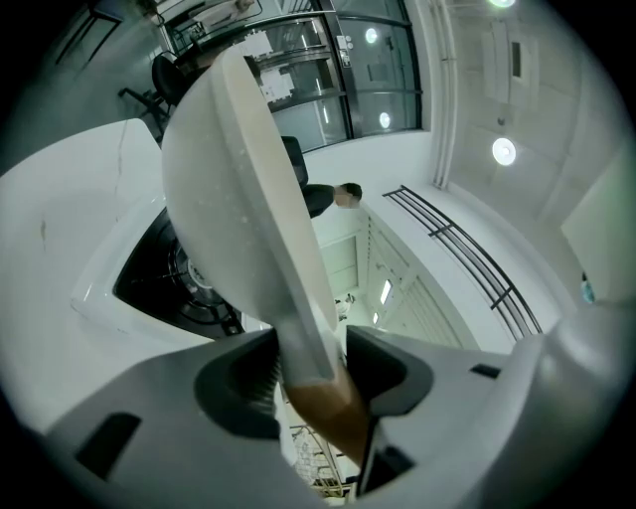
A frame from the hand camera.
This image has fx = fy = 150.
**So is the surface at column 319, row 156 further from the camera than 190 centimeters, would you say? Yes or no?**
yes

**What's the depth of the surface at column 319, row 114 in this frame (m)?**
2.091 meters

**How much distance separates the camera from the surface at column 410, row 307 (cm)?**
287.6 centimeters

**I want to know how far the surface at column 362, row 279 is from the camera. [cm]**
586.5 centimeters

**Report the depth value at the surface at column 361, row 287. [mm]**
6368 millimeters

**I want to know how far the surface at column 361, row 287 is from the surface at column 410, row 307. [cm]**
350.6 centimeters

